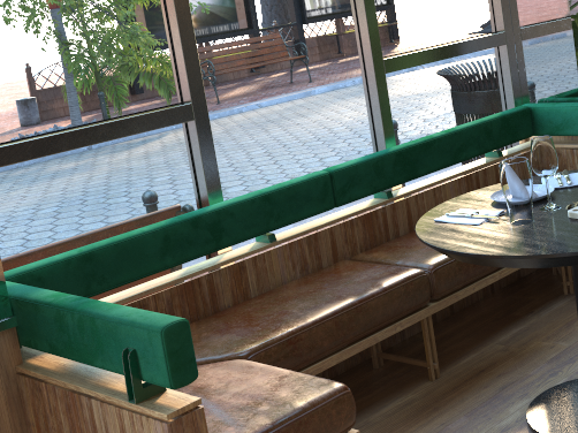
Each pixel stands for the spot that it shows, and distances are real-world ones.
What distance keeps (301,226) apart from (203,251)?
21.5 inches

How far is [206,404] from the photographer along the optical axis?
309 cm

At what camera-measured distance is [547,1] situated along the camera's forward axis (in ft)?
16.3

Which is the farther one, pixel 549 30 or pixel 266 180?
pixel 549 30

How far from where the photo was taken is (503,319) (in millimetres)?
4607

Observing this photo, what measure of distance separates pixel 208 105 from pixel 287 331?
40.6 inches

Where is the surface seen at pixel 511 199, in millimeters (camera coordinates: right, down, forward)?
(705, -47, 3222)

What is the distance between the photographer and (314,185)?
13.8 feet

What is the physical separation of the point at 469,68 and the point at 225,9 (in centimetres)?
149

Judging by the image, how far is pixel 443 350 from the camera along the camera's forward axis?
4.39 meters

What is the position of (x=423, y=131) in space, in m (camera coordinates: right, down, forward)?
(0.64, -0.40, 4.89)

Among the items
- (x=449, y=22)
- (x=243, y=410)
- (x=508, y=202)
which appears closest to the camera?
(x=243, y=410)

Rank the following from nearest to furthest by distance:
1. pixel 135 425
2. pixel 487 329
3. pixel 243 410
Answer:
pixel 135 425 < pixel 243 410 < pixel 487 329

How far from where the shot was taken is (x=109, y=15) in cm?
382

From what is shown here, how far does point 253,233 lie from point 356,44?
1078 millimetres

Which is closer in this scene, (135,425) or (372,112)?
(135,425)

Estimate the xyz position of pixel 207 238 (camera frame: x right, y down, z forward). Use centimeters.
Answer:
(-29, 8, 391)

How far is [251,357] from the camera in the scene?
3.47 metres

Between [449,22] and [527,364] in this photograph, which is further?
[449,22]

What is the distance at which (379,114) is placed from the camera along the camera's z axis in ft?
15.2

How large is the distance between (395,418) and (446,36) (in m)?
1.99

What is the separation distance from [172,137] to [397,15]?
1334 mm

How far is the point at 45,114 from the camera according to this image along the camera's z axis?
3.71 metres
